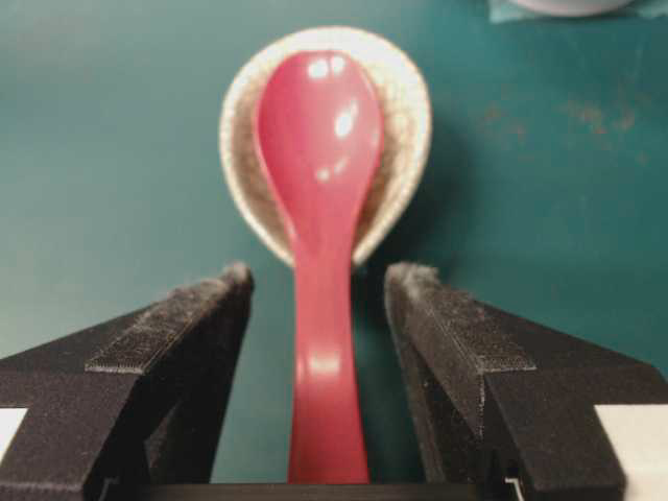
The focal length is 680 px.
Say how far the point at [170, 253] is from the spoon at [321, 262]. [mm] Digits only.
57
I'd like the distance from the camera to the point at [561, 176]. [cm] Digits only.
21
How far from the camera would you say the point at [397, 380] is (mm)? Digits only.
182
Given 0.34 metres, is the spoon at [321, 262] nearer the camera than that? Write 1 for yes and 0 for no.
1
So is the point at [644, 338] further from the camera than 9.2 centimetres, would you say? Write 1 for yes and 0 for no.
1
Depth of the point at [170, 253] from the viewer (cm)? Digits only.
21
